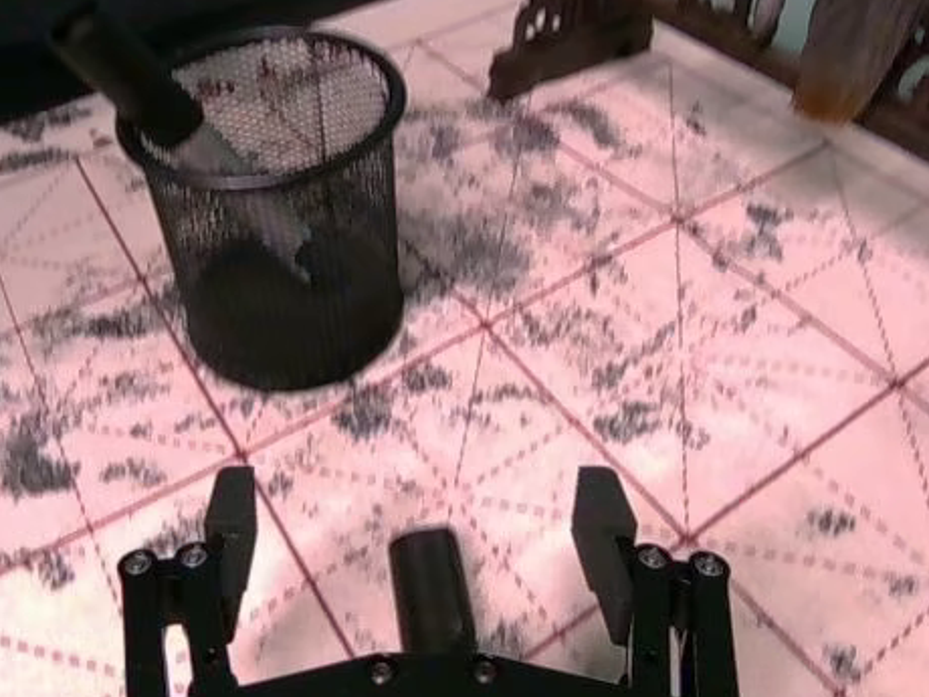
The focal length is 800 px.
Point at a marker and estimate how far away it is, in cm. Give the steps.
Pixel: (429, 588)
Opposite edges: (395, 598), (465, 587)
Size in pixels = √((465 - 395)² + (598 - 587)²) = 71 px
True size ≈ 1.9 cm
Distance = focal length · true size / size in pixels = 800 · 1.9 / 71 = 21.4 cm
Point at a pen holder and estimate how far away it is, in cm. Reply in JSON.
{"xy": [285, 263], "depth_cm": 24.2}
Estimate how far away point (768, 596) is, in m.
0.22
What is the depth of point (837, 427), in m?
0.26
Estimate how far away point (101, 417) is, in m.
0.27
